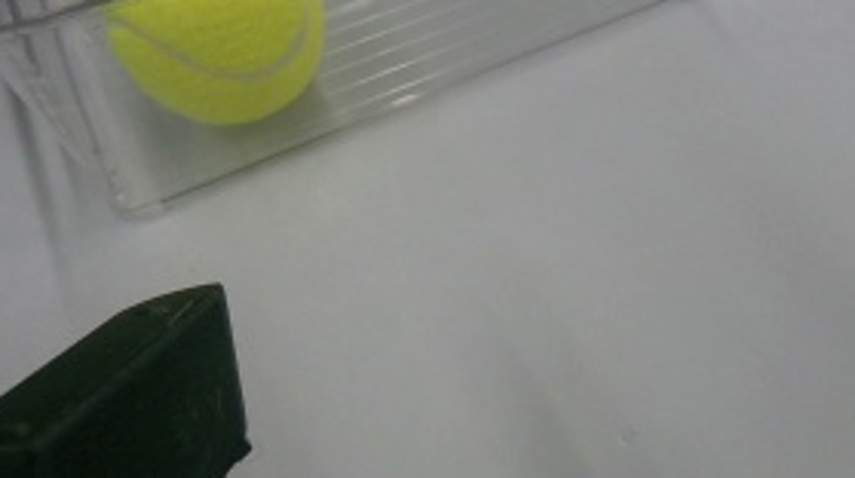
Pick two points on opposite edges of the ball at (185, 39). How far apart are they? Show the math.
Actual size ≈ 6.2 cm
Opposite edges: (108, 39), (323, 39)
Size in the image = 323 − 108 = 215 px
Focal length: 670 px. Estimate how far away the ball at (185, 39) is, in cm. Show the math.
Depth = focal length × actual size ÷ size in the image = 670 × 6.2 ÷ 215 = 19.3 cm
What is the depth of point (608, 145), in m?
0.245
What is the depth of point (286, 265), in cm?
22.2
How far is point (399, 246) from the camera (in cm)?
22.5
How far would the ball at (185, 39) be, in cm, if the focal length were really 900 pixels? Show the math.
Depth = focal length × actual size ÷ size in the image = 900 × 6.2 ÷ 215 = 26.0 cm
